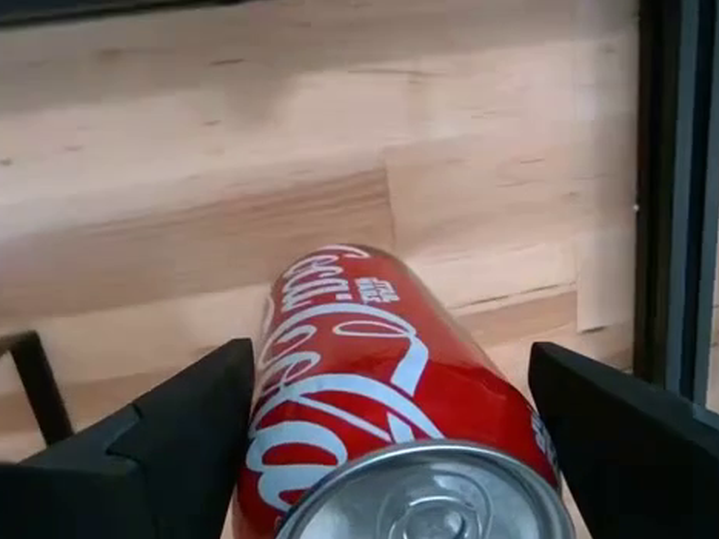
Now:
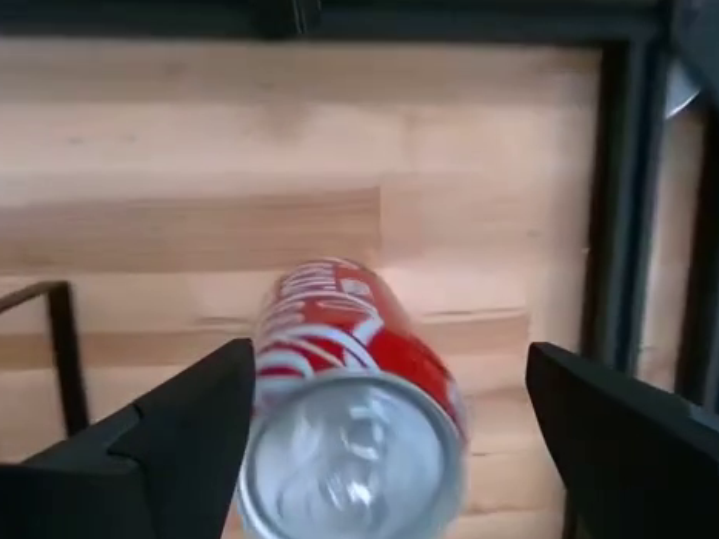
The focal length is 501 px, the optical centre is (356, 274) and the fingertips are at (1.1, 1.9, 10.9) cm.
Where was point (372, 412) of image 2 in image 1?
[442, 497]
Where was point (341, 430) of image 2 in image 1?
[401, 526]
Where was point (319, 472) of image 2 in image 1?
out of view
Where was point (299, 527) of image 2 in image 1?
out of view
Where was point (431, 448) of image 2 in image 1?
[531, 532]
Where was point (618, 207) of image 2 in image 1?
[676, 150]
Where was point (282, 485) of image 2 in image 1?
out of view
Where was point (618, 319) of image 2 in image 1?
[682, 283]
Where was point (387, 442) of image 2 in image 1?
[469, 531]
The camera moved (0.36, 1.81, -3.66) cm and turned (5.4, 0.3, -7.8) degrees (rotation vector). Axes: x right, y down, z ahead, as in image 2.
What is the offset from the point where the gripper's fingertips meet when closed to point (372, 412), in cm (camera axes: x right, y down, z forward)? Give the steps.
Match in image 1: (442, 497)
Lens distortion: small
Corrected for the turn = (442, 497) rotated by (-5.4, -0.3, 7.8) degrees = (408, 566)
Shift in y = 566 - 412 = 154 px
Pixels from centre = 566 - 274 = 292 px
Depth = (focal length · move down - pixels from centre · move ahead) / shift = (501 · 1.81 - 292 · (-3.66)) / 154 = (906.81 - (-1068.72)) / 154 = 1975.53 / 154 = 12.8 cm
Right of the camera = (x - centre x) · depth / focal length = (372 - 356) · 12.8 / 501 = 0.4 cm
Down from the camera = (y - centre y) · depth / focal length = (412 - 274) · 12.8 / 501 = 3.5 cm
Offset = (right, down, depth) - fingertips = (0.4, 3.5, 12.8) - (1.1, 1.9, 10.9) = (-0.7, 1.6, 1.9) cm
Between the fingers? no
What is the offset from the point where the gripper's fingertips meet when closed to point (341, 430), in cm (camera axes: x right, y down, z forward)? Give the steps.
Match in image 1: (401, 526)
Lens distortion: small
Corrected for the turn = (401, 526) rotated by (-5.4, -0.3, 7.8) degrees = (361, 592)
Shift in y = 592 - 430 = 162 px
Pixels from centre = 592 - 274 = 318 px
Depth = (focal length · move down - pixels from centre · move ahead) / shift = (501 · 1.81 - 318 · (-3.66)) / 162 = (906.81 - (-1163.88)) / 162 = 2070.69 / 162 = 12.8 cm
Right of the camera = (x - centre x) · depth / focal length = (341 - 356) · 12.8 / 501 = -0.4 cm
Down from the camera = (y - centre y) · depth / focal length = (430 - 274) · 12.8 / 501 = 4.0 cm
Offset = (right, down, depth) - fingertips = (-0.4, 4.0, 12.8) - (1.1, 1.9, 10.9) = (-1.5, 2.1, 1.9) cm
Between the fingers? no
